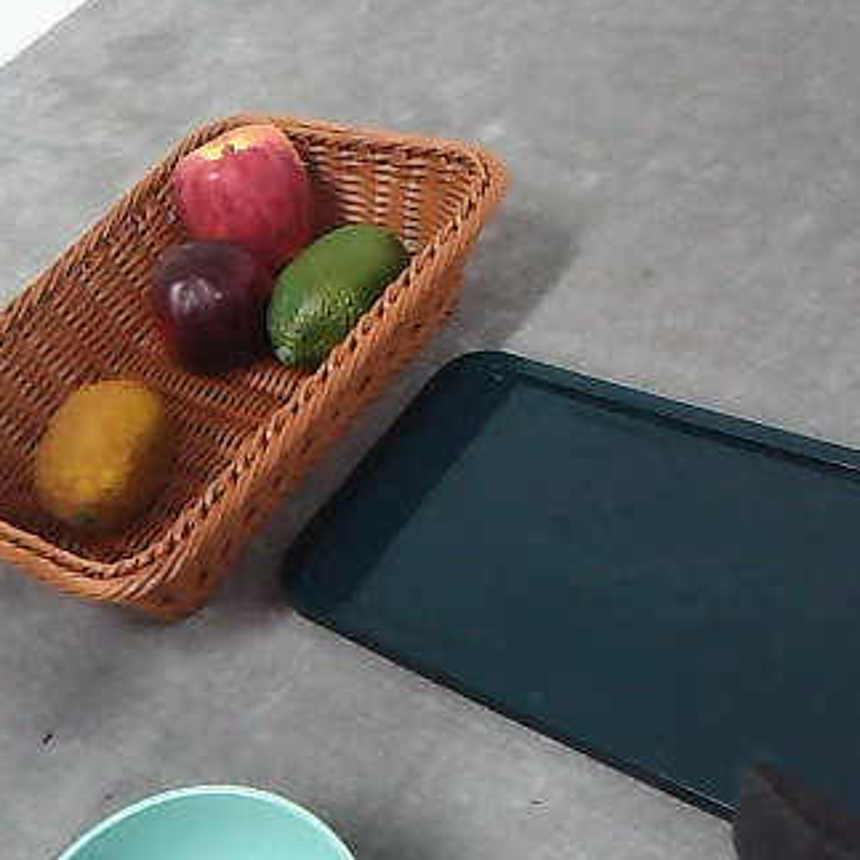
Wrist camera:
What is wider in real life, the fruit at (x=344, y=270) or the dark teal tray at (x=701, y=595)?
1) the fruit
2) the dark teal tray

2) the dark teal tray

Going by the photo, to move the dark teal tray at (x=701, y=595) to where the fruit at (x=344, y=270) is, would you go right or left?
1) left
2) right

1) left

Should the dark teal tray at (x=701, y=595) go down or up in the frame in order to reach the fruit at (x=344, y=270)?
1) down
2) up

2) up

